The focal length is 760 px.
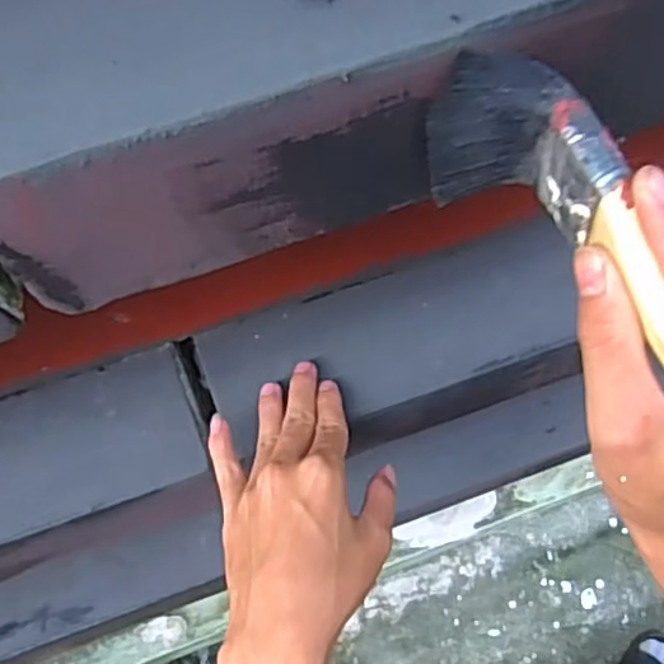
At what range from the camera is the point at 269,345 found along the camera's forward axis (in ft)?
1.663

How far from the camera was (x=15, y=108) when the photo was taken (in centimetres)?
23.4

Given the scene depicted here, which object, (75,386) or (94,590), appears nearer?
(75,386)

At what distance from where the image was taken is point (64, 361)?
511 mm

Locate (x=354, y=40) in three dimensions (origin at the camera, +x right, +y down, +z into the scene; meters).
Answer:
(0.009, -0.078, 0.229)

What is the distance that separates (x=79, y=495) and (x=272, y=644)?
183mm

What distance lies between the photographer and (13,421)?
508 mm

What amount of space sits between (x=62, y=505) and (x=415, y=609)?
1080 millimetres

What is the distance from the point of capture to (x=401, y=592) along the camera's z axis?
1428mm

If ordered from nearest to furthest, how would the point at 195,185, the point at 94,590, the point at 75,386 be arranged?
the point at 195,185
the point at 75,386
the point at 94,590

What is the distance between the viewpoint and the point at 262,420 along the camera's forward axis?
46.7cm

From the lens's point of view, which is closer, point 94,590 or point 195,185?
point 195,185

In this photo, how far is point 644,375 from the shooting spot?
23.7cm

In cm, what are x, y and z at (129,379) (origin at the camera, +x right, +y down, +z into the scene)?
(-12.4, 3.6, 51.2)

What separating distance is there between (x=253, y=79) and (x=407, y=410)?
12.23 inches

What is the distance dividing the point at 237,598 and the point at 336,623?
53 millimetres

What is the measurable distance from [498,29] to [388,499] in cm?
27.3

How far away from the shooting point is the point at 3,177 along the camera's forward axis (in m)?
0.228

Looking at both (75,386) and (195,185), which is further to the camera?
(75,386)

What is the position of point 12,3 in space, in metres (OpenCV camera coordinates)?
(-0.085, -0.087, 0.250)

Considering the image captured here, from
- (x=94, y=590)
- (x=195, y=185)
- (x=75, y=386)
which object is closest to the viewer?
(x=195, y=185)

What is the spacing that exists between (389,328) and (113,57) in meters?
0.289

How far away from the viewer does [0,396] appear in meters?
0.512
